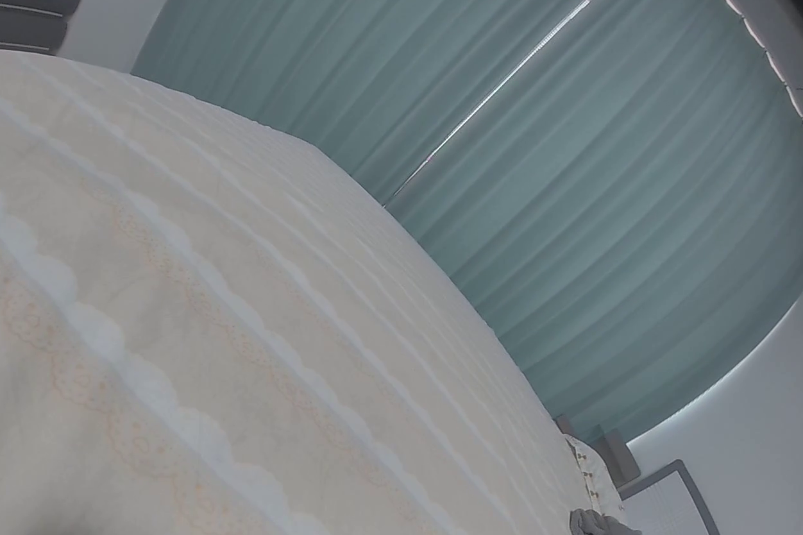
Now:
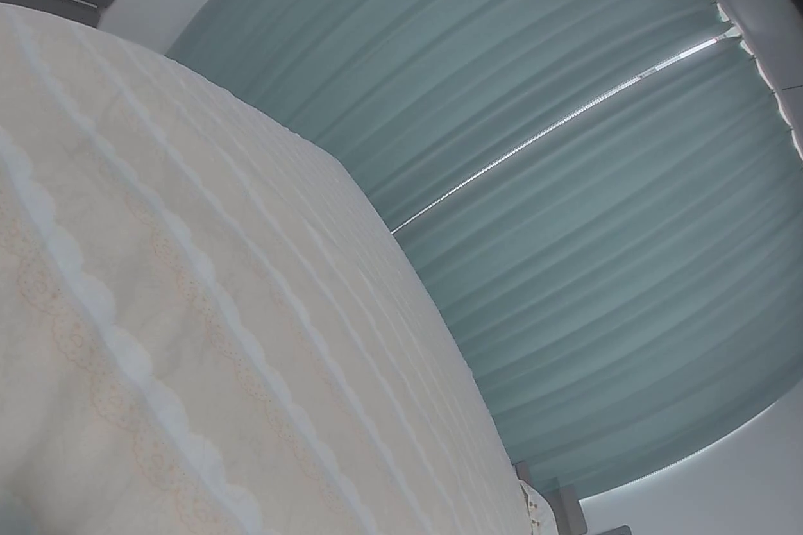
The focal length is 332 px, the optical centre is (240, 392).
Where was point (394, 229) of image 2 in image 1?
[386, 202]
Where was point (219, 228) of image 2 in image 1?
[192, 204]
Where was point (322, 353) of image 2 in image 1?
[329, 316]
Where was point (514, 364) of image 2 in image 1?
[533, 315]
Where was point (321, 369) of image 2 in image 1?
[331, 332]
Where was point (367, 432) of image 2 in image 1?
[397, 393]
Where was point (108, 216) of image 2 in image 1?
[65, 202]
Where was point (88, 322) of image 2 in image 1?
[46, 302]
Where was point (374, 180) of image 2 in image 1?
[355, 159]
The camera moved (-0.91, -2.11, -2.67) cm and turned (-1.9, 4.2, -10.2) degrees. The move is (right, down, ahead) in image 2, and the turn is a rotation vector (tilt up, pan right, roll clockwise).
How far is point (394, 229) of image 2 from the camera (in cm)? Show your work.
Same point in image 1: (386, 202)
Lens distortion: too large to triangulate
Estimated depth ≈ 133.2 cm
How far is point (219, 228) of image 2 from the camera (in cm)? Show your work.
Same point in image 1: (192, 204)
Lens distortion: too large to triangulate
Estimated depth ≈ 23.3 cm
